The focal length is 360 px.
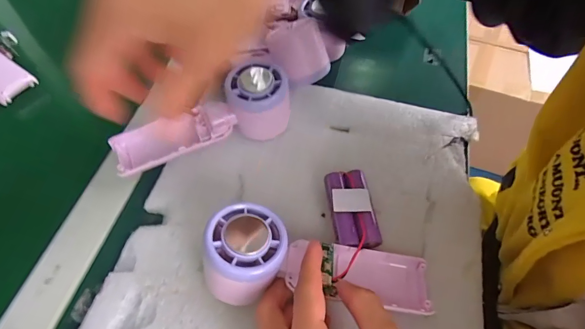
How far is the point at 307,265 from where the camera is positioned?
23.4cm

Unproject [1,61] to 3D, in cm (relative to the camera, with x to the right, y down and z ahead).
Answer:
(-31.9, -11.3, 39.4)

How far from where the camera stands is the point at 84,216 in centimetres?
31.3

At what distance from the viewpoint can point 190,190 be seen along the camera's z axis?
32.0 cm

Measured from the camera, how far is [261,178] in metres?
0.330

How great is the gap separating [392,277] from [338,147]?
12.9 cm

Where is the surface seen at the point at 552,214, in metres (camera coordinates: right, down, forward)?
(0.185, 0.036, 0.256)

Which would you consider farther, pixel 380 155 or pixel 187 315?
pixel 380 155

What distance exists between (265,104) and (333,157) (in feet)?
0.270

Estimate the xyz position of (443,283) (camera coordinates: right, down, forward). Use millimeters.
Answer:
(116, 92, 278)

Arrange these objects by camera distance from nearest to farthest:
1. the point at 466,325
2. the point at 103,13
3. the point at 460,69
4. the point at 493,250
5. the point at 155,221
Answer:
1. the point at 103,13
2. the point at 466,325
3. the point at 155,221
4. the point at 493,250
5. the point at 460,69

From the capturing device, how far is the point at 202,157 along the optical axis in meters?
0.334

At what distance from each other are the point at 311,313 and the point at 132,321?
0.140m

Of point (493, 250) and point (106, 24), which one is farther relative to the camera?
point (493, 250)

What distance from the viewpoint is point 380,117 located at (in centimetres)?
36.5

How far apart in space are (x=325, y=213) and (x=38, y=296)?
0.236 m

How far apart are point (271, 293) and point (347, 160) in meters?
0.145

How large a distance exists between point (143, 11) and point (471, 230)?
28.5cm

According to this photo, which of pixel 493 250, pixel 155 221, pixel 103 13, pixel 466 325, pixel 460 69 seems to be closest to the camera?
pixel 103 13

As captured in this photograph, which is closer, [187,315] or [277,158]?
[187,315]

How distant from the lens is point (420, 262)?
278 mm

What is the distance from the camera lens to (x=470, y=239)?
11.63 inches

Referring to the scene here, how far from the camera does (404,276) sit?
275 millimetres
